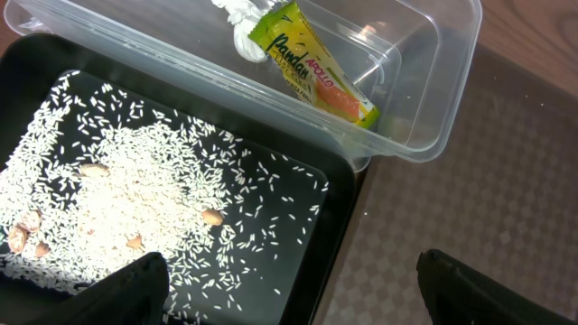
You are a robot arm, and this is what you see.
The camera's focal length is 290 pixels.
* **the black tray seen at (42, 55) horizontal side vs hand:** Left
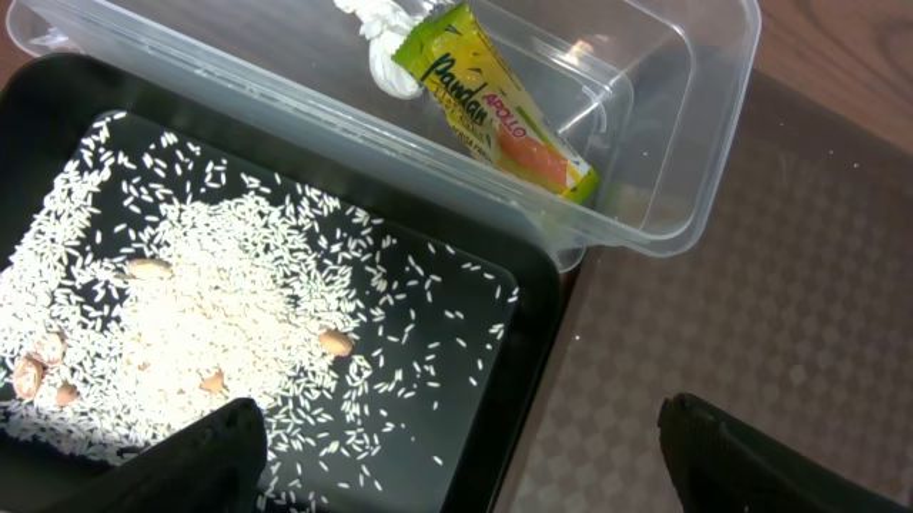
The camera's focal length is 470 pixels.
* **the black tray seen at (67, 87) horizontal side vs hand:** Left
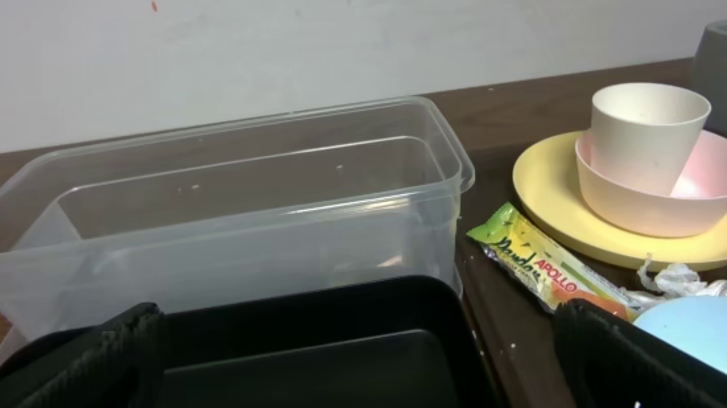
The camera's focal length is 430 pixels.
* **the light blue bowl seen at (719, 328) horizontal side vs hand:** Right
